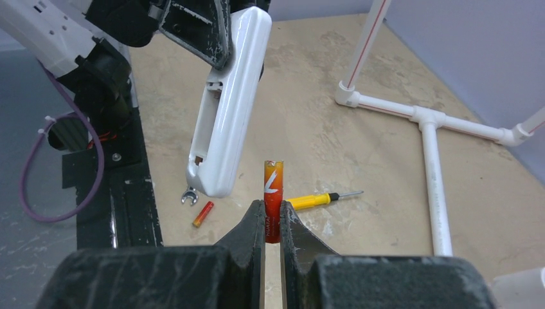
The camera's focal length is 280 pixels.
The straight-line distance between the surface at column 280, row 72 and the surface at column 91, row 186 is 0.435m.
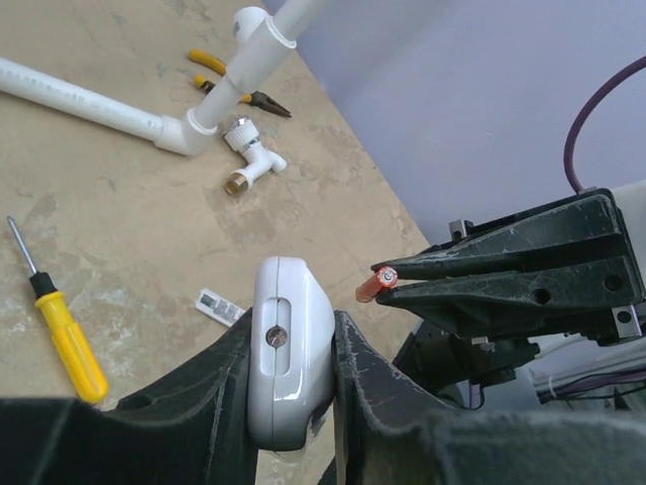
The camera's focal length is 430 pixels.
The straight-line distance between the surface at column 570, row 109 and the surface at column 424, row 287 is 0.592m.
